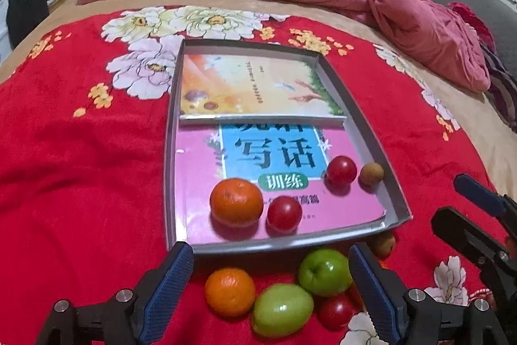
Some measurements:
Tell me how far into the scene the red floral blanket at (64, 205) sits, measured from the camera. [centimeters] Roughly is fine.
17 centimeters
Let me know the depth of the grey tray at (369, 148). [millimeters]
278 millimeters
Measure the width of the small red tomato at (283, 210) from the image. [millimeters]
28 millimeters
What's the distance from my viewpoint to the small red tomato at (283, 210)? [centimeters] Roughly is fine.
19 centimeters
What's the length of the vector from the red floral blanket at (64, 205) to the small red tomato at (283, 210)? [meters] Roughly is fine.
0.21 meters
